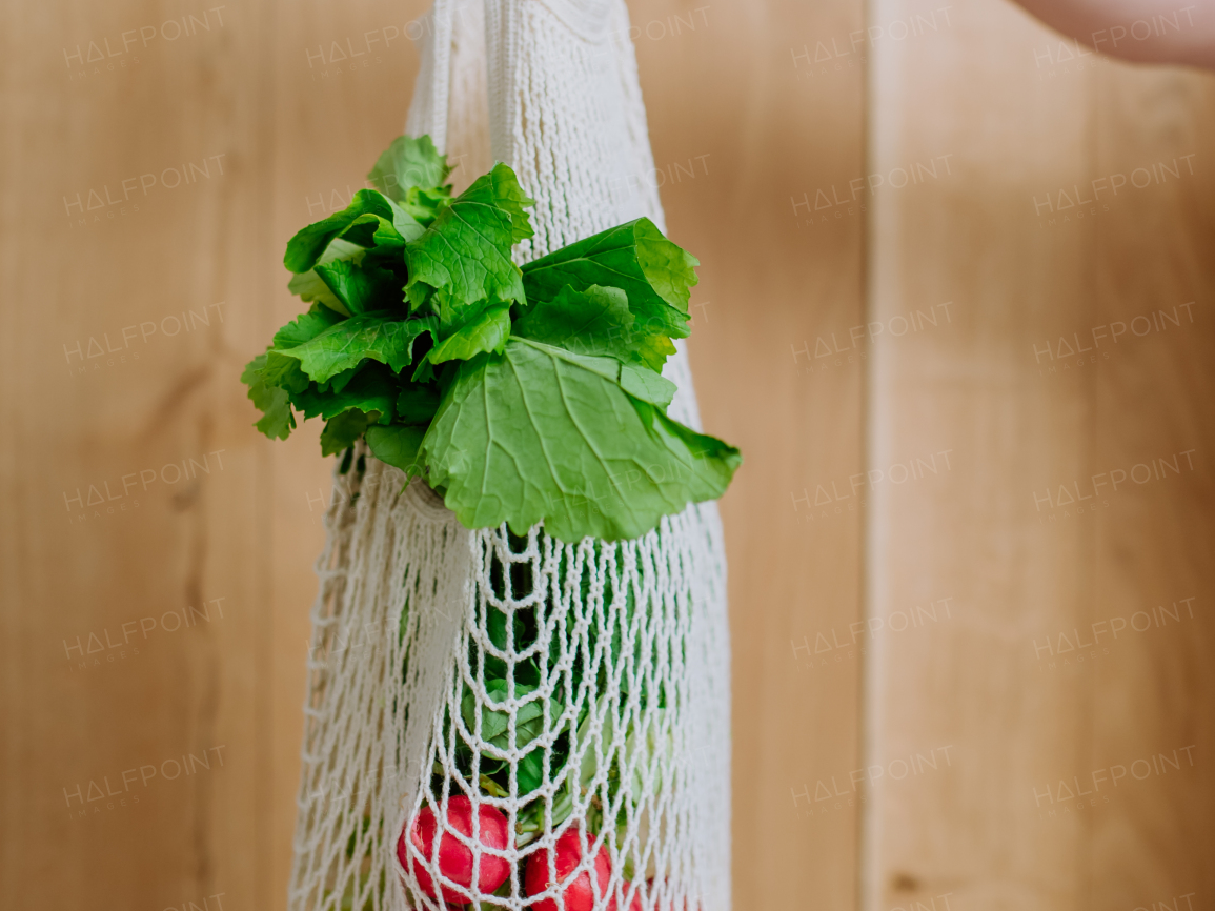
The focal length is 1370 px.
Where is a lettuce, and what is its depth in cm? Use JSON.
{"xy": [492, 356], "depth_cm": 48.9}
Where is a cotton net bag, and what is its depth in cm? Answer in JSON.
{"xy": [519, 709], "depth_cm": 51.5}
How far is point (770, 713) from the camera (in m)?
0.790
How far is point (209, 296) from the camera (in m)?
0.771
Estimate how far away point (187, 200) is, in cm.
76.9
